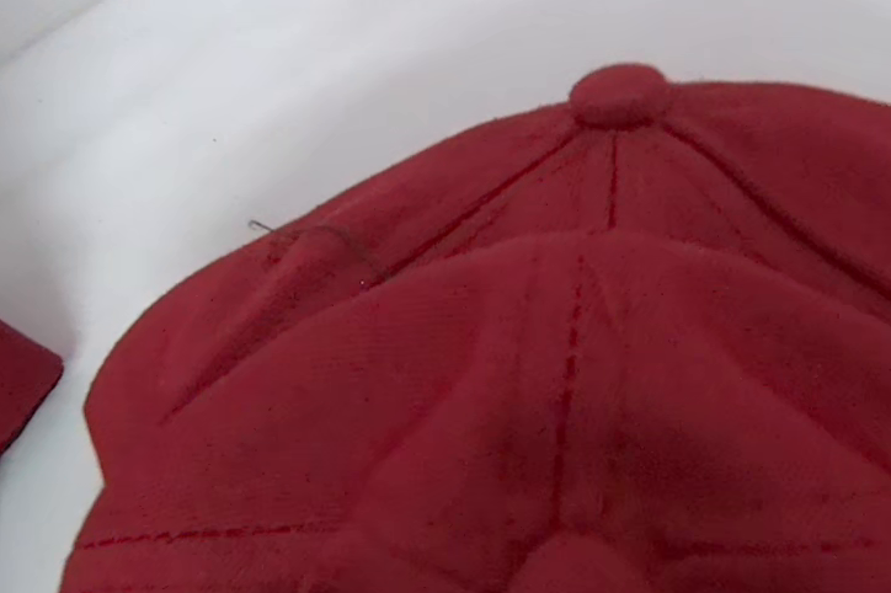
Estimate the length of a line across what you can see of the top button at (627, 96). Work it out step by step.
True span ≈ 1.7 cm
Endpoints: (570, 96), (672, 96)
Apparent span = 672 - 570 = 102 px
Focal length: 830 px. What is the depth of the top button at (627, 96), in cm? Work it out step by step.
Distance from the camera = focal length × true span / apparent span = 830 × 1.7 / 102 = 13.8 cm
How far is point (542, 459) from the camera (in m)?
0.091
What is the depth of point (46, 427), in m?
0.195
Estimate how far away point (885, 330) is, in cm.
9.8
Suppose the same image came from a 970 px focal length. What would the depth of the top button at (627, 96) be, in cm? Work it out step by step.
Distance from the camera = focal length × true span / apparent span = 970 × 1.7 / 102 = 16.2 cm
